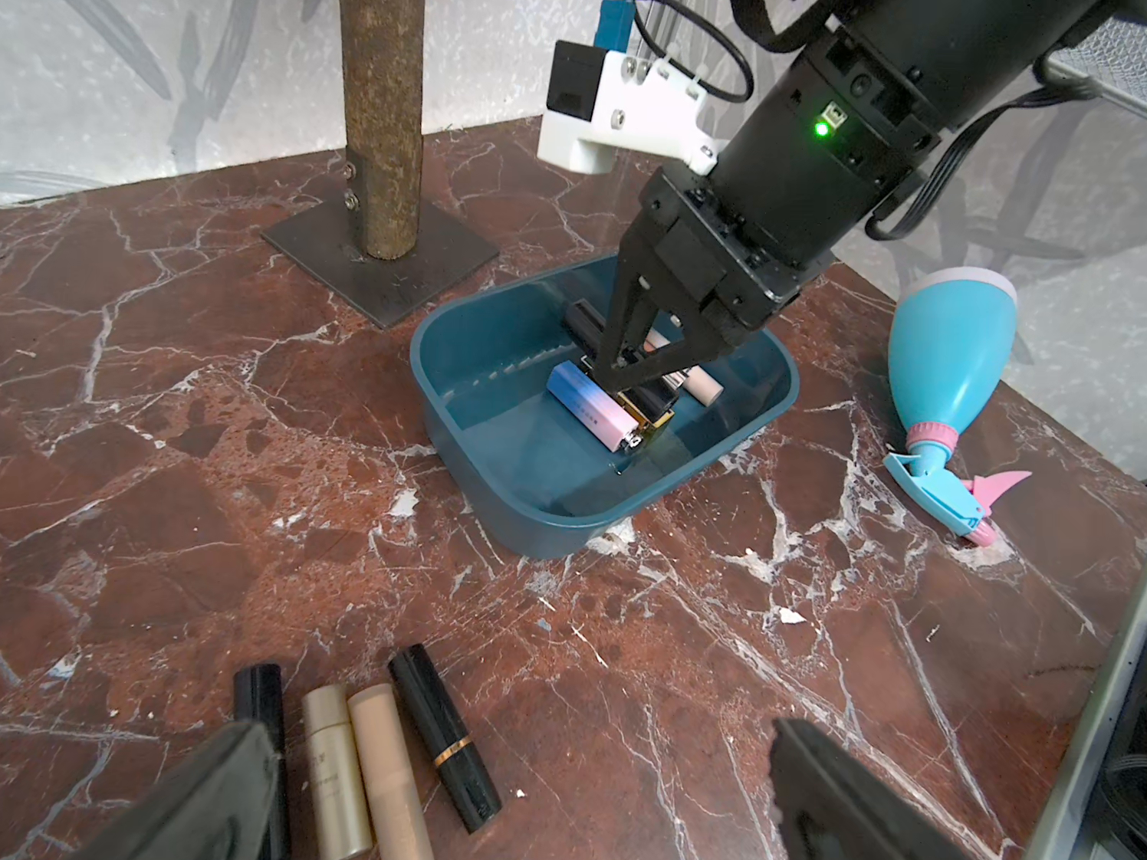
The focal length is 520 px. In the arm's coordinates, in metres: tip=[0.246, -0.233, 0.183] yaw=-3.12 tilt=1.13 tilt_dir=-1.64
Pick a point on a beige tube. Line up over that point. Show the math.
Beige tube: at (394, 795)
Going straight down, the gripper lands at: (446, 825)
Error right in the image ≈ -0.024 m
Error up in the image ≈ 0.009 m
Image right, in the arm's axes = (cos(yaw), sin(yaw)) = (cos(-3.12), sin(-3.12)) = (-1.000, -0.022)
Image up, in the arm's axes = (-sin(yaw), cos(yaw)) = (0.022, -1.000)
Move = error right · image right + error up · image up = -0.024 · (-1.000, -0.022) + 0.009 · (0.022, -1.000) = (0.024, -0.008) m
Target = tip + move = (0.246, -0.233) + (0.024, -0.008) = (0.270, -0.241) m
Length of the move = √(0.024² + (-0.008)²) = 0.025 m
Already lined up (within 0.02 m)? 0.025 ≥ 0.02, so no
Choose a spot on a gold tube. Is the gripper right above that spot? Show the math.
Gold tube: at (334, 773)
Going straight down, the gripper lands at: (446, 825)
Error right in the image ≈ -0.050 m
Error up in the image ≈ 0.016 m
Image right, in the arm's axes = (cos(yaw), sin(yaw)) = (cos(-3.12), sin(-3.12)) = (-1.000, -0.022)
Image up, in the arm's axes = (-sin(yaw), cos(yaw)) = (0.022, -1.000)
Move = error right · image right + error up · image up = -0.050 · (-1.000, -0.022) + 0.016 · (0.022, -1.000) = (0.050, -0.015) m
Target = tip + move = (0.246, -0.233) + (0.050, -0.015) = (0.296, -0.248) m
Length of the move = √(0.050² + (-0.015)²) = 0.052 m
Lined up (within 0.02 m)? 0.052 ≥ 0.02, so no
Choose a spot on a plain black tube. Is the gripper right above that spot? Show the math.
Plain black tube: at (261, 699)
Going straight down, the gripper lands at: (446, 825)
Error right in the image ≈ -0.087 m
Error up in the image ≈ 0.042 m
Image right, in the arm's axes = (cos(yaw), sin(yaw)) = (cos(-3.12), sin(-3.12)) = (-1.000, -0.022)
Image up, in the arm's axes = (-sin(yaw), cos(yaw)) = (0.022, -1.000)
Move = error right · image right + error up · image up = -0.087 · (-1.000, -0.022) + 0.042 · (0.022, -1.000) = (0.088, -0.040) m
Target = tip + move = (0.246, -0.233) + (0.088, -0.040) = (0.334, -0.273) m
Length of the move = √(0.088² + (-0.040)²) = 0.097 m
Lined up (within 0.02 m)? 0.097 ≥ 0.02, so no
